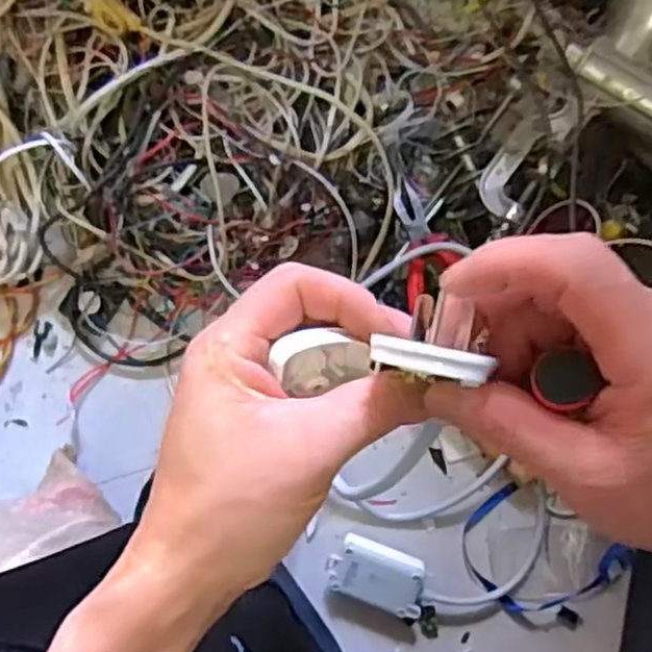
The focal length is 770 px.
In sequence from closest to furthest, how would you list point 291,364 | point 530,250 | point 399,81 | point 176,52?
point 530,250, point 291,364, point 176,52, point 399,81

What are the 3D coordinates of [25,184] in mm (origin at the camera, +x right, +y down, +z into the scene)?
(-283, -132, 728)

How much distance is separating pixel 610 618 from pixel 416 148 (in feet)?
1.568

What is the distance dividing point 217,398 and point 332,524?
50.1 cm

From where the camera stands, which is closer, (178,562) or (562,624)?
(178,562)

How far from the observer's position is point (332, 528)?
2.414 feet

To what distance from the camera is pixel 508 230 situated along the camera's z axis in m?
0.678

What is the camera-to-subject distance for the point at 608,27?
682 mm

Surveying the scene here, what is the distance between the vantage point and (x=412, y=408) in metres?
0.278

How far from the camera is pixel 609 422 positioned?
254 mm

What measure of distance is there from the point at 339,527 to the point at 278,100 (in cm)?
40.2

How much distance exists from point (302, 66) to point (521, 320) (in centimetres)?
50.6

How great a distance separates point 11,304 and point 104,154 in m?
0.193

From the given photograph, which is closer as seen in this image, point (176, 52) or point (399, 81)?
point (176, 52)

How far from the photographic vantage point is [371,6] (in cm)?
76.2

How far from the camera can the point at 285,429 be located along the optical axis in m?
0.263

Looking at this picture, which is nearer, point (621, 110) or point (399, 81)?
point (621, 110)

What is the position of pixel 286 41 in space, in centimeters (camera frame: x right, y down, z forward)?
(-3.6, -26.0, 72.8)

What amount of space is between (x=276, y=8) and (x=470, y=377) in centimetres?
58.2

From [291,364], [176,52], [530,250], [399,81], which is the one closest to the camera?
[530,250]

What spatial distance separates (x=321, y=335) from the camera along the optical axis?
0.290m

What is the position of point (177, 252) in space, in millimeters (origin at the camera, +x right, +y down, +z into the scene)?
(-139, -67, 720)

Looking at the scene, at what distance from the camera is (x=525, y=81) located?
0.706 meters
